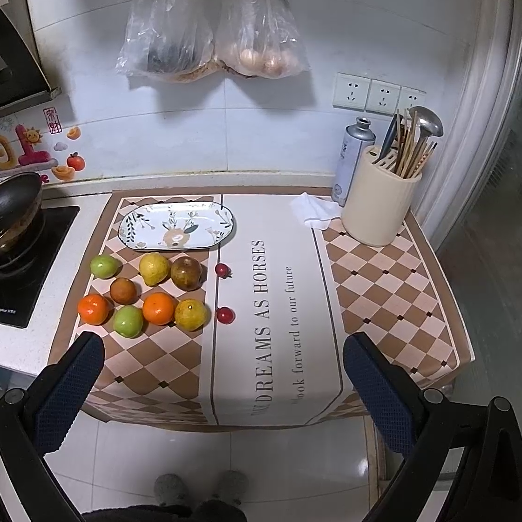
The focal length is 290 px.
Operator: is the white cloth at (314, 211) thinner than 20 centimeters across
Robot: yes
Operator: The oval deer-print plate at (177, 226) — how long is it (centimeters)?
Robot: about 27.4 centimeters
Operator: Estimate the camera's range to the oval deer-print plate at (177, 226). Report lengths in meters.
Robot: about 0.682 meters
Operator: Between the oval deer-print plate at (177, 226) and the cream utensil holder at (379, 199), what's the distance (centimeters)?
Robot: about 46.4 centimeters
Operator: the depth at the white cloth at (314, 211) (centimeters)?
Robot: about 69.7 centimeters
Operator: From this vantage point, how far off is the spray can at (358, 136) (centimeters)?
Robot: about 57.5 centimeters
